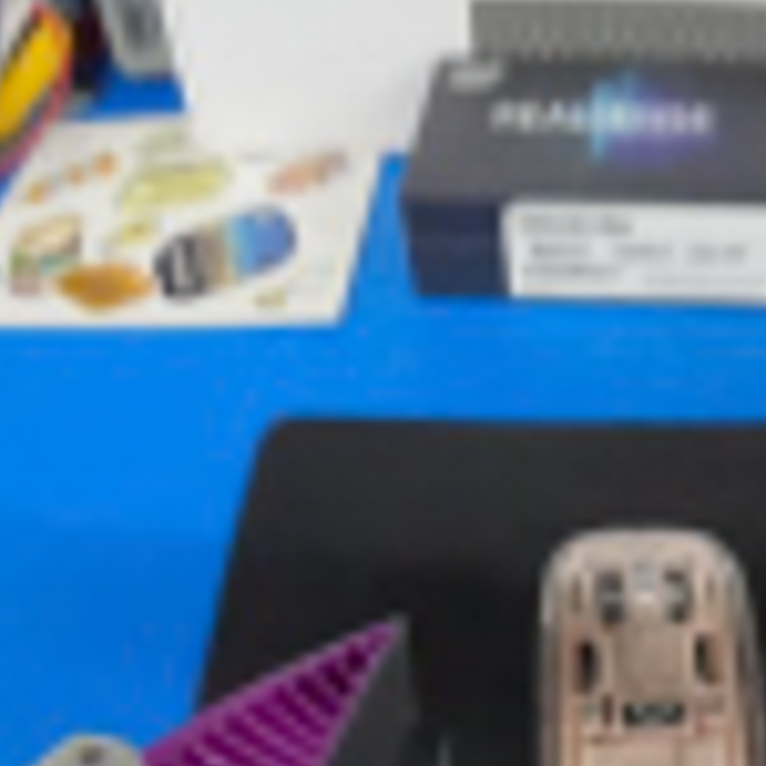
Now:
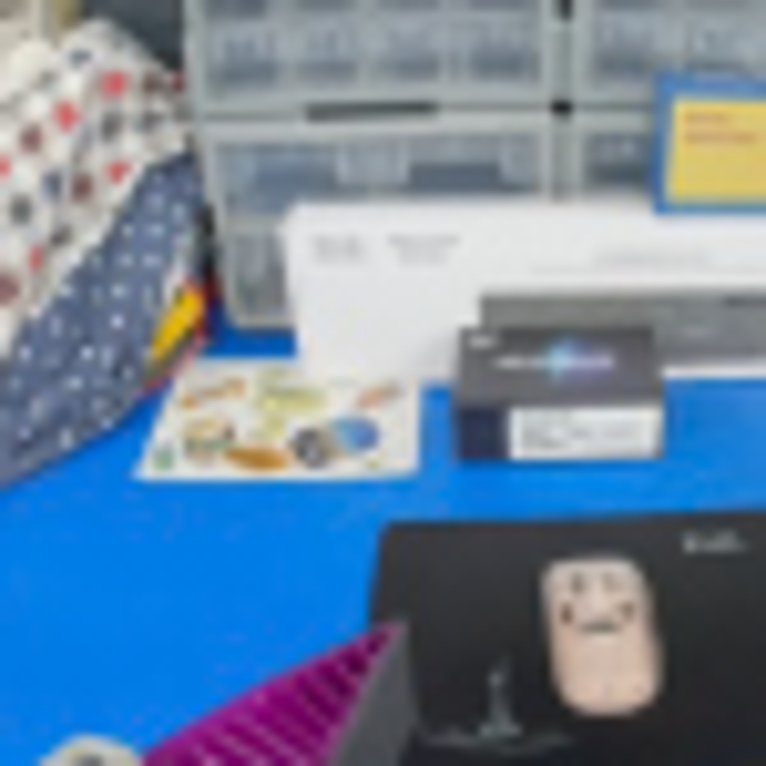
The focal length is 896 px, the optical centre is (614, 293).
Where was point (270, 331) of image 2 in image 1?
[159, 77]
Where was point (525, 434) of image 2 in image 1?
[539, 250]
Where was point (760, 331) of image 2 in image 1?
out of view
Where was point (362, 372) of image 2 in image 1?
[284, 137]
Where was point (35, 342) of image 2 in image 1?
out of view
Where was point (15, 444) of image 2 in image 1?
out of view
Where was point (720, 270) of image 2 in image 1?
out of view
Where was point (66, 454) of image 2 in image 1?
out of view
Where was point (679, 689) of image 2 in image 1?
out of view
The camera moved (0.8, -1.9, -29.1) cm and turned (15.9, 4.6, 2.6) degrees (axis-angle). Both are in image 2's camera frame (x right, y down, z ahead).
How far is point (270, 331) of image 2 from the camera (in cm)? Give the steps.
In image 1: (159, 77)
Lens distortion: too large to triangulate
Depth by eye ≈ 75.1 cm
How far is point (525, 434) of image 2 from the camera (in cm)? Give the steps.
In image 1: (539, 250)
Lens distortion: small
Without the rotation = (539, 250) rotated by (-15.9, -4.6, -2.6) degrees = (466, 509)
Shift in y = 509 - 434 = 75 px
Pixels from centre = 509 - 293 = 216 px
Depth = (focal length * move down - pixels from centre * move ahead) / shift = (896 * (-1.9) - 216 * (-29.1)) / 75 = (-1702.4 - (-6285.6)) / 75 = 4583.2 / 75 = 61.1 cm
